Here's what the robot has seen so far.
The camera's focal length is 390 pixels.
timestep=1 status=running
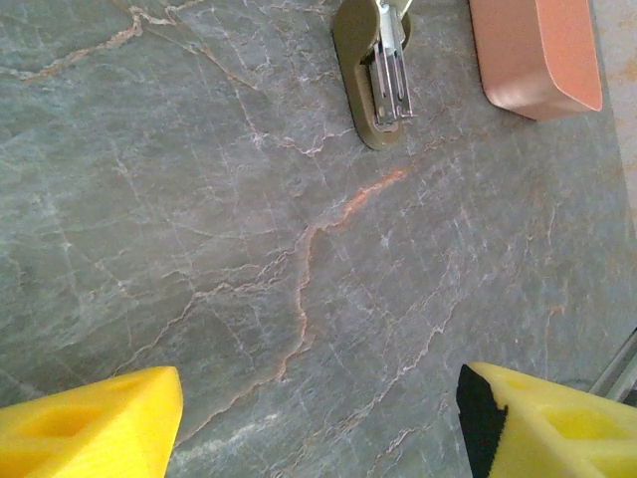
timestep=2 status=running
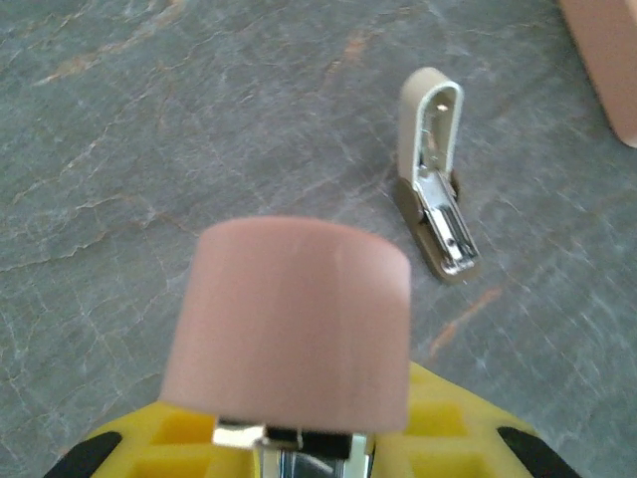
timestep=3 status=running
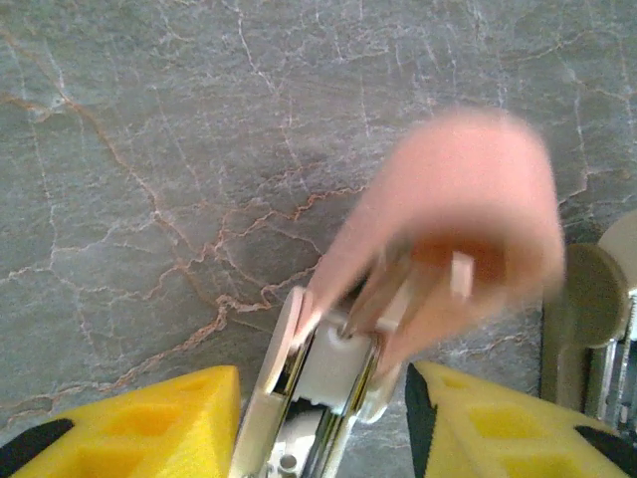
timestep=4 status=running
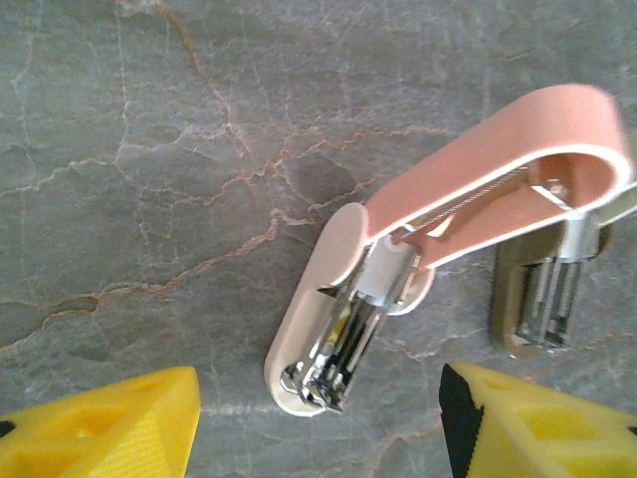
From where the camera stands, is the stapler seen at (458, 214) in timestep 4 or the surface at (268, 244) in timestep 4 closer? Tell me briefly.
Pretty sure it's the stapler seen at (458, 214) in timestep 4.

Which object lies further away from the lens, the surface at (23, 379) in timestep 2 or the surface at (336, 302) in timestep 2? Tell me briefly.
The surface at (23, 379) in timestep 2 is more distant.

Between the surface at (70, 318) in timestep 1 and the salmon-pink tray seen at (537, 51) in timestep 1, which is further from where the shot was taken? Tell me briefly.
The salmon-pink tray seen at (537, 51) in timestep 1 is more distant.

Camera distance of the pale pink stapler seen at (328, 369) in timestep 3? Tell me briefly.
Approximately 8.9 centimeters.

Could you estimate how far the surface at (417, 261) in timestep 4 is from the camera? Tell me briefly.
About 11.1 centimeters.

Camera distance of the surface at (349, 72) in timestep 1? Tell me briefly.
The depth is 17.8 centimeters.

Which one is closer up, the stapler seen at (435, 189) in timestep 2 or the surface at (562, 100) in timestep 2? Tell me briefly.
The nearer one is the stapler seen at (435, 189) in timestep 2.

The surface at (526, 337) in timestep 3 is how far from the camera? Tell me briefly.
11.3 centimeters or so.

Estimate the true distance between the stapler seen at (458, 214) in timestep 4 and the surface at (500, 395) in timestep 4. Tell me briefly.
Around 4.2 centimeters, point to point.

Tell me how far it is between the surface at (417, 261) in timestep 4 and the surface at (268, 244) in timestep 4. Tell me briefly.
I'd say 4.4 centimeters.

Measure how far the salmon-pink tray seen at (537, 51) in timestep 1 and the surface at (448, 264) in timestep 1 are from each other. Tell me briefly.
Looks like 14.9 centimeters.

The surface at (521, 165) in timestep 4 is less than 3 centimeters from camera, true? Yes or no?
no

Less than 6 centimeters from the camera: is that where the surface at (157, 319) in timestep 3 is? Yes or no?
no

